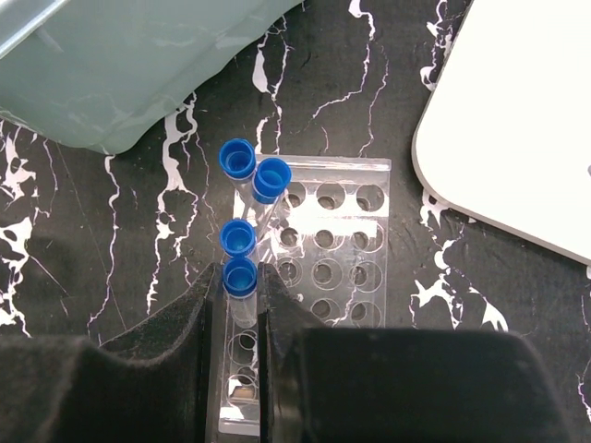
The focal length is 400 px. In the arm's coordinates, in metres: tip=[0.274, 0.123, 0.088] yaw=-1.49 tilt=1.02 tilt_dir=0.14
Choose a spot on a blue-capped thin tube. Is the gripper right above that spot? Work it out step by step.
Blue-capped thin tube: pixel (241, 277)
Where the gripper would land: (239, 272)
Error right in the image ≈ 0.002 m
Error up in the image ≈ -0.002 m
Image right, in the arm's axes = (cos(yaw), sin(yaw)) = (cos(-1.49), sin(-1.49)) = (0.081, -0.997)
Image up, in the arm's axes = (-sin(yaw), cos(yaw)) = (0.997, 0.081)
Move = error right × image right + error up × image up = 0.002 × (0.081, -0.997) + (-0.002) × (0.997, 0.081) = (-0.002, -0.002) m
New position = tip + move = (0.274, 0.123) + (-0.002, -0.002) = (0.272, 0.121) m
Length of the move = √((-0.002)² + (-0.002)²) = 0.003 m
Lined up (within 0.02 m)? 0.003 < 0.02, so yes
